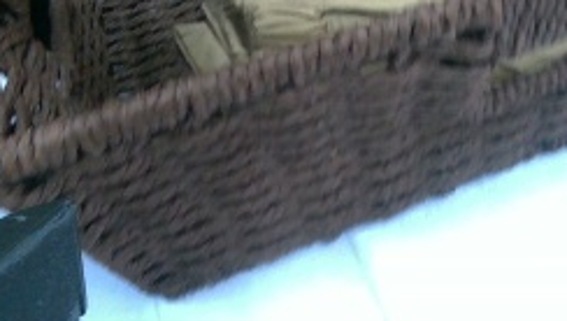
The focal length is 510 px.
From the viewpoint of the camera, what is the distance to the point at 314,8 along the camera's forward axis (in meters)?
0.253

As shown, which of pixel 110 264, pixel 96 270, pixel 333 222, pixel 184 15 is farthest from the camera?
pixel 184 15

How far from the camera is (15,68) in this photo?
17.6 centimetres

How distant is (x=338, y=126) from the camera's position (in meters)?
0.162

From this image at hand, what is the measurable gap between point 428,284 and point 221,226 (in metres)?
0.089

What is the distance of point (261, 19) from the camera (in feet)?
0.801

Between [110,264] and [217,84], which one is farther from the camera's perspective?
[110,264]

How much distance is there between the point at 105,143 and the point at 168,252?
7.5cm

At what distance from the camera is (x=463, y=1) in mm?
136

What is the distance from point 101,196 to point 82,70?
11.0 cm

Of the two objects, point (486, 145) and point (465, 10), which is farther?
point (486, 145)

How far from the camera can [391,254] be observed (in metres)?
0.217

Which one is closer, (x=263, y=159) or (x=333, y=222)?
(x=263, y=159)

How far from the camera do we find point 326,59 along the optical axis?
0.437 feet

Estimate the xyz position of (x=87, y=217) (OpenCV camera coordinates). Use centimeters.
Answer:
(-6.3, 1.8, 16.2)

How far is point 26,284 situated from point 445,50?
11.9cm

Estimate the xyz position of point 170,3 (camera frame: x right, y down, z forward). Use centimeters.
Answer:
(-7.3, -10.1, 33.1)

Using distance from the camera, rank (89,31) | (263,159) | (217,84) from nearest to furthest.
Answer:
(217,84) → (263,159) → (89,31)

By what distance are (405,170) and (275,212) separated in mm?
54

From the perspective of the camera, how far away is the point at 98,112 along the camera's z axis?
0.130 meters

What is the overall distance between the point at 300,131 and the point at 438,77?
0.044 m

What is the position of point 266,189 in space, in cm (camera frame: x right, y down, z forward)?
(-0.6, 1.1, 18.3)

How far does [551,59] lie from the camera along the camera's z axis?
177 mm
